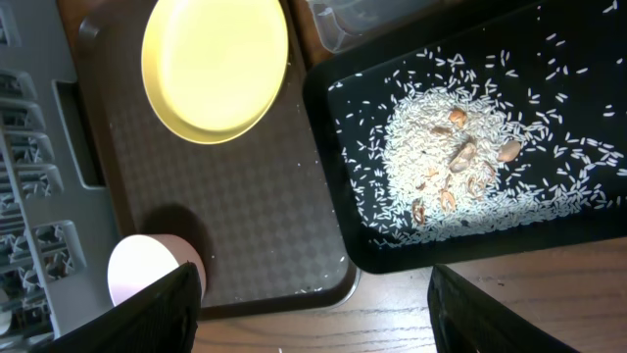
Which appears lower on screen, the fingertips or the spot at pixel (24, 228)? The fingertips
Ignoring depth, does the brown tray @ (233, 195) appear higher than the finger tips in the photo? Yes
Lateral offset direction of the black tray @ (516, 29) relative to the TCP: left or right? Right
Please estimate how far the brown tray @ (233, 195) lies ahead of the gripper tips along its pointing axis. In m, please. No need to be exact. Approx. 0.24m
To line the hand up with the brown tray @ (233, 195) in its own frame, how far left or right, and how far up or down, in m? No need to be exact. 0.09m to the left, then 0.10m down
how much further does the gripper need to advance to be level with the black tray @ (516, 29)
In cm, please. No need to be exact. Approx. 20cm
